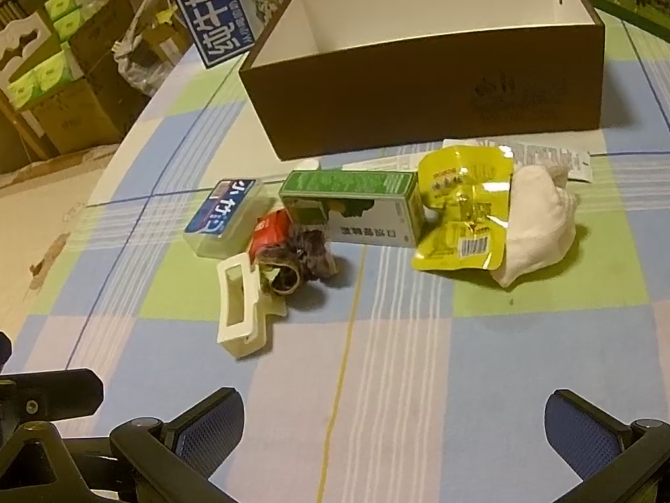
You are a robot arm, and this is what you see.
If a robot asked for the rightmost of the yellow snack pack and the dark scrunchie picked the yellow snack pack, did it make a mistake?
no
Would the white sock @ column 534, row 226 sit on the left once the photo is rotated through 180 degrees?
yes
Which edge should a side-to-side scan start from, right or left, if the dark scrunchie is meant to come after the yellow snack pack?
right
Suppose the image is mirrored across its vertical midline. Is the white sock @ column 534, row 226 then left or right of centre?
left
